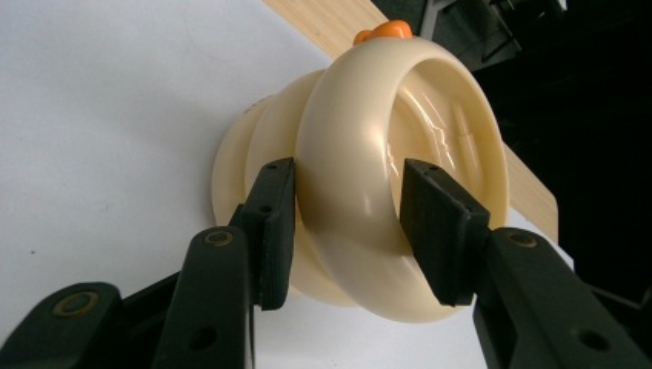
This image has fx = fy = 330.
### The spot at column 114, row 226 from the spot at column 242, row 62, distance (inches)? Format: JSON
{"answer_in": 4.0}

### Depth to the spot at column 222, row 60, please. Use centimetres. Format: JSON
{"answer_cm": 17.0}

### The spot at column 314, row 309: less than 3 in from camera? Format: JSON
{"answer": false}

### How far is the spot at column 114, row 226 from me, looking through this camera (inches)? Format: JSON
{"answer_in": 5.2}

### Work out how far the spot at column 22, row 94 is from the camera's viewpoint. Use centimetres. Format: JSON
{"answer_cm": 11.8}

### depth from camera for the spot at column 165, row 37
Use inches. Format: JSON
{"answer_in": 6.0}

